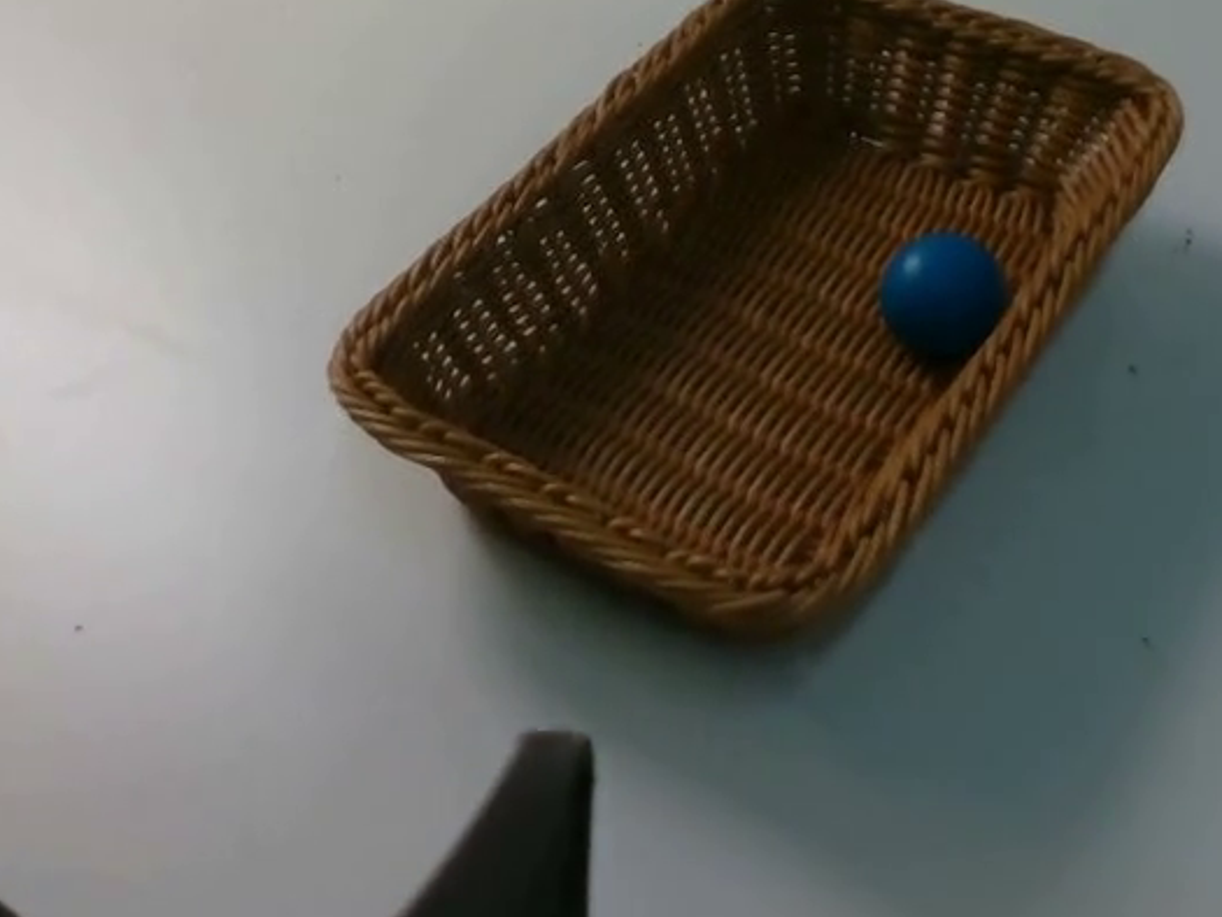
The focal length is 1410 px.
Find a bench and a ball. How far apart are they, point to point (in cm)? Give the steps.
Bench: at (138, 136), depth ≈ 63.0 cm
Ball: at (941, 292), depth ≈ 49.4 cm
Gap across the image ≈ 33.7 cm
Depth gap = 63.0 - 49.4 = 13.6 cm
Total distance = √(gap across the image² + depth gap²) = √(33.7² + 13.6²) = 36.3 cm
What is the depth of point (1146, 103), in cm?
52.9
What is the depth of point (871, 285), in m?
0.551
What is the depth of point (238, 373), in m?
0.533
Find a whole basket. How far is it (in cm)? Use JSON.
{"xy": [580, 252], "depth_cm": 53.5}
